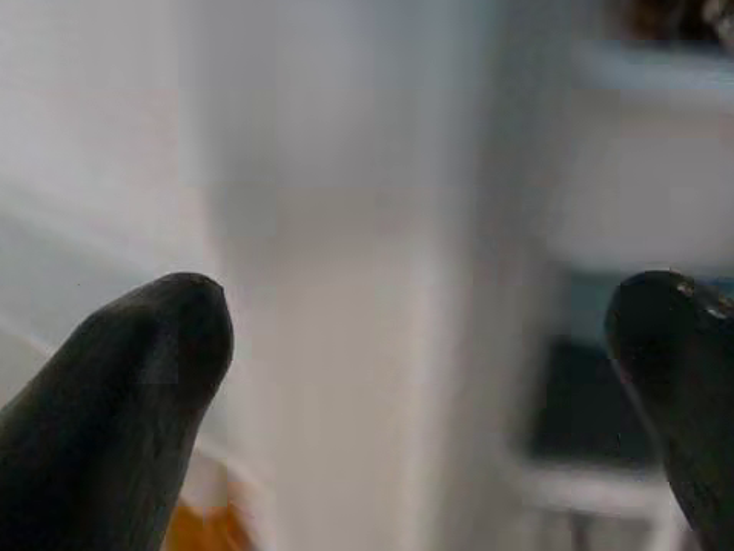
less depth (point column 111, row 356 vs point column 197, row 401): point column 111, row 356
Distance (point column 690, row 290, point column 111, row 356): 76mm
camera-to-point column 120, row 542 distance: 69mm
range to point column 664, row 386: 88mm
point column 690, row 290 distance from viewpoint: 87mm
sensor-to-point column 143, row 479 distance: 74mm
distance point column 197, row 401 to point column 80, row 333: 21mm
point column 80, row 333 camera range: 78mm
